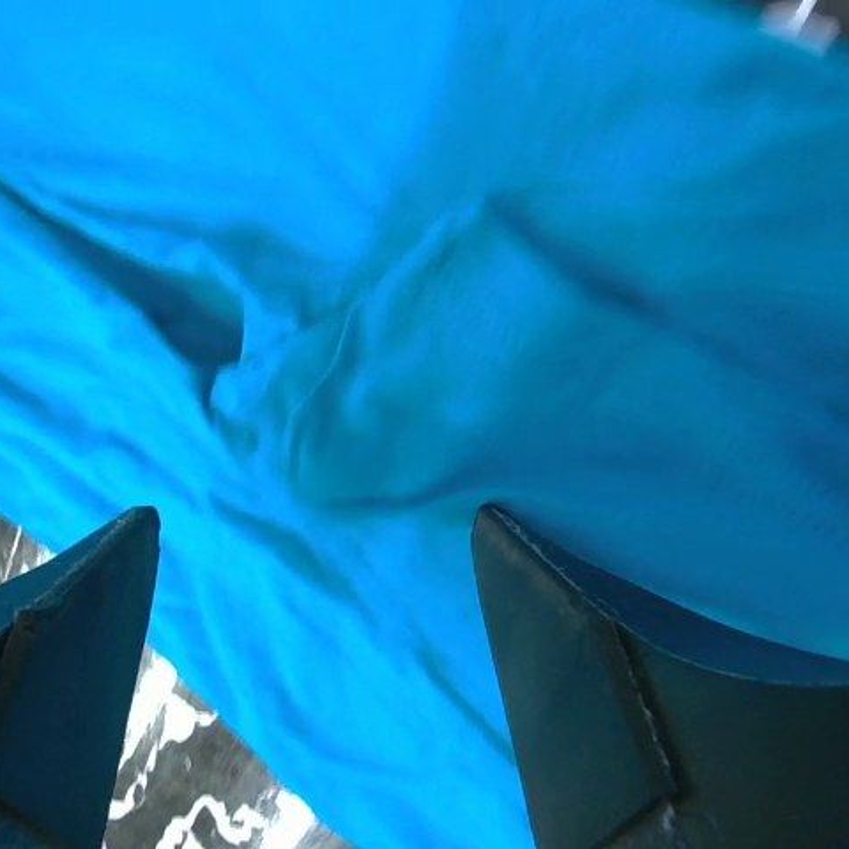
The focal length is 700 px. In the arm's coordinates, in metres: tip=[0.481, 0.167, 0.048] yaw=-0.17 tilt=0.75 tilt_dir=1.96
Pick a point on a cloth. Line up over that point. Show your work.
Cloth: at (308, 278)
Where the gripper would land: (364, 484)
Offset right in the picture ≈ -0.015 m
Offset up in the picture ≈ 0.049 m
Picture right, in the arm's axes = (cos(yaw), sin(yaw)) = (cos(-0.17), sin(-0.17)) = (0.986, -0.169)
Picture up, in the arm's axes = (-sin(yaw), cos(yaw)) = (0.169, 0.986)
Move = offset right · picture right + offset up · picture up = -0.015 · (0.986, -0.169) + 0.049 · (0.169, 0.986) = (-0.007, 0.051) m
Target = tip + move = (0.481, 0.167) + (-0.007, 0.051) = (0.474, 0.218) m
Distance to move = √((-0.007)² + 0.051²) = 0.051 m
Lined up before the move (within 0.02 m)? 0.051 ≥ 0.02, so no
